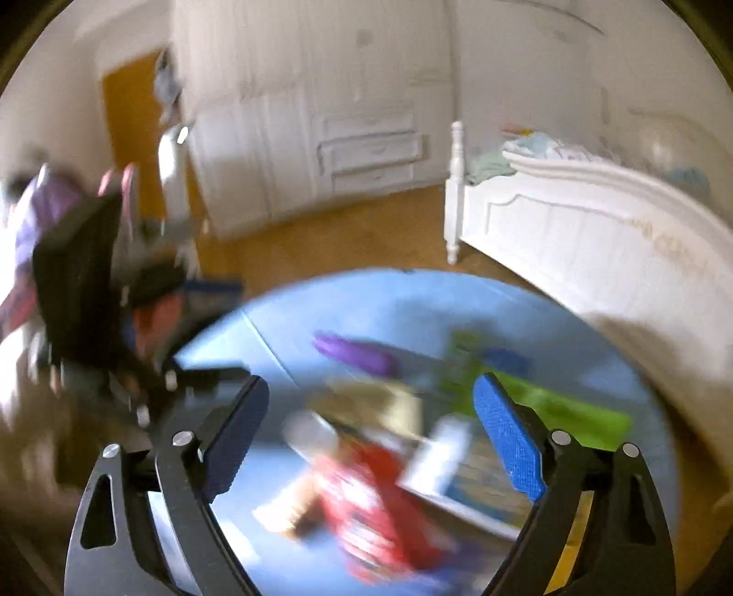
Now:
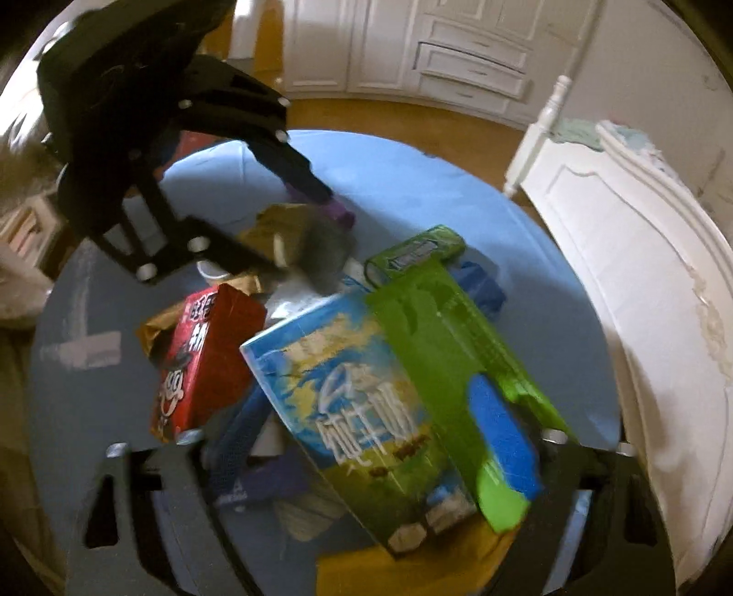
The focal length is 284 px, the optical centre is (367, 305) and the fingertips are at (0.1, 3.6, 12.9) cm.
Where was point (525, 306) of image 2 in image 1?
[539, 355]
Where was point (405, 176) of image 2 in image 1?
[404, 301]
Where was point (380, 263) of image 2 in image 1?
[446, 386]
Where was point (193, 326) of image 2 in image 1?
[349, 490]
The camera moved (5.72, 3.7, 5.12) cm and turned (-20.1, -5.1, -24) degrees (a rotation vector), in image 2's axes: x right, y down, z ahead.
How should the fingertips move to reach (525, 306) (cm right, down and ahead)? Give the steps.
Match in image 1: (539, 355)
Lens distortion: too large to triangulate
Estimated depth ≈ 20.3 cm
Right of the camera ≈ 12.7 cm
Down from the camera ≈ 0.1 cm
Offset = (right, down, depth) - fingertips = (12.7, 0.1, 20.3) - (0.1, 3.6, 12.9) = (12.6, -3.5, 7.4) cm
Between the fingers? no
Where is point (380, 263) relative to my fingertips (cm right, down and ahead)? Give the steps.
Match in image 1: (446, 386)
Lens distortion: small
Corrected for the turn = (446, 386) rotated by (20.1, 5.1, 24) degrees = (450, 317)
Disparity in x = 450 - 380 = 70 px
Pixels from centre = 450 - 367 = 83 px
Depth = (focal length × move right - pixels from centre × move ahead) / disparity = (284 × 5.72 - 83 × 5.12) / 70 = (1624.48 - 424.96) / 70 = 1199.52 / 70 = 17.1 cm
Right of the camera = (x - centre x) × depth / focal length = (380 - 367) × 17.1 / 284 = 0.8 cm
Down from the camera = (y - centre y) × depth / focal length = (263 - 305) × 17.1 / 284 = -2.5 cm
Offset = (right, down, depth) - fingertips = (0.8, -2.5, 17.1) - (0.1, 3.6, 12.9) = (0.7, -6.1, 4.2) cm
Between the fingers? no
